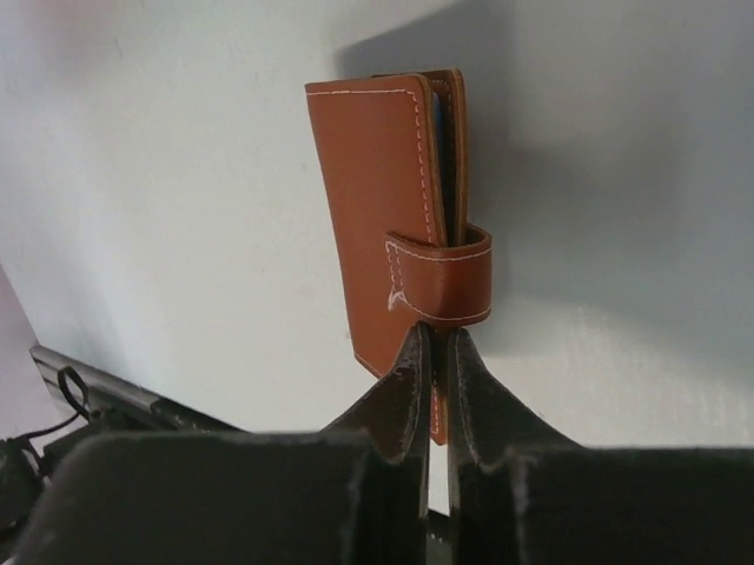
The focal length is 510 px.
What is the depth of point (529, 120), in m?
0.14
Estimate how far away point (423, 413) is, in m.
0.09
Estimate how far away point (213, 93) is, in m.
0.23
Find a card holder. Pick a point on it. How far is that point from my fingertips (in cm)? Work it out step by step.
Where the fingertips would meet: pixel (440, 340), depth: about 14.9 cm
Card holder: pixel (388, 120), depth: about 13.3 cm
Forward = object depth - fingertip depth = 13.3 - 14.9 = -1.6 cm
Right of the fingertips: about -1.4 cm
Down from the fingertips: about -5.9 cm
Straight-line distance = sqrt(forward^2 + right^2 + down^2) = sqrt((-1.6)^2 + (-1.4)^2 + (-5.9)^2) = 6.3 cm
